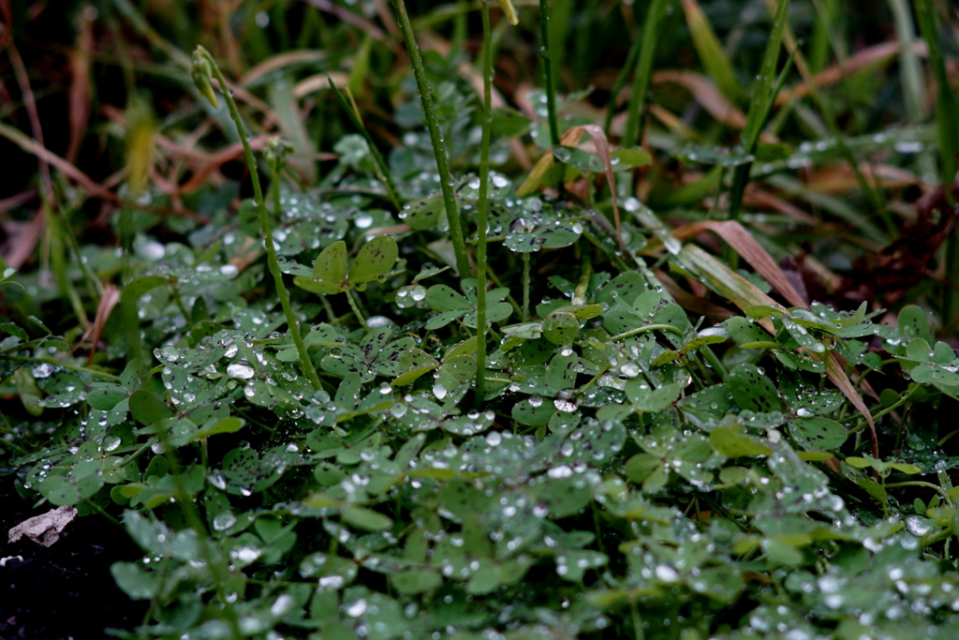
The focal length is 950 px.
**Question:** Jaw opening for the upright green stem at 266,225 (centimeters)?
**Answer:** 0.2

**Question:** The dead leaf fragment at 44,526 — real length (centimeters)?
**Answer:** 1.8

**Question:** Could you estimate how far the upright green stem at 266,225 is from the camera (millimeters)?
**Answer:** 221

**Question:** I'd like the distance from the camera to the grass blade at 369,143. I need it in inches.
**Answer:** 11.6

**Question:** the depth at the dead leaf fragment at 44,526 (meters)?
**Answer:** 0.244

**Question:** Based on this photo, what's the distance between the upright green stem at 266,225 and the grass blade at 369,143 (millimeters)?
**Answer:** 81

